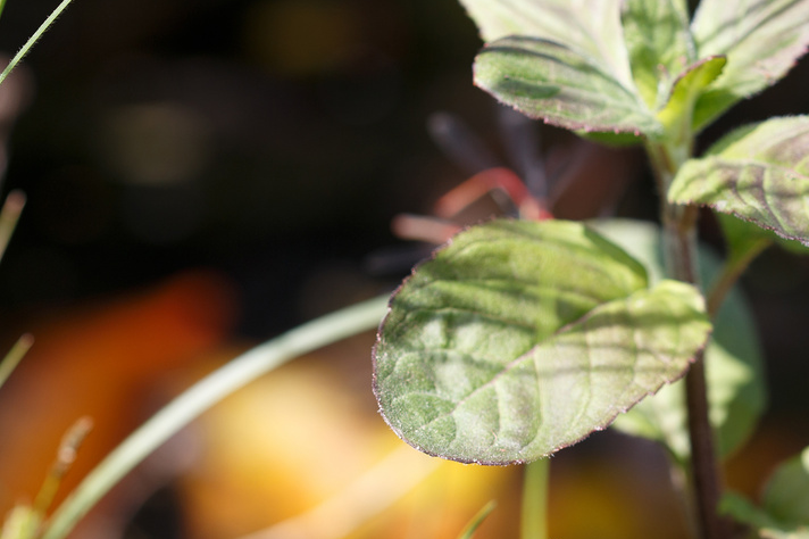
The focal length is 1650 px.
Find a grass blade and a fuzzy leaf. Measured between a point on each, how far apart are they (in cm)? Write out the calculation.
Grass blade: pixel (190, 409), depth ~ 16.4 cm
Fuzzy leaf: pixel (528, 341), depth ~ 12.7 cm
Difference across the image ~ 3.5 cm
Depth difference = 16.4 - 12.7 = 3.7 cm
Straight-line distance = sqrt(difference across the image**2 + depth difference**2) = sqrt(3.5**2 + 3.7**2) = 5.1 cm
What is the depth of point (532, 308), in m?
0.129
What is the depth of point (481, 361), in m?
0.124
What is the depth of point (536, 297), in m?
0.130
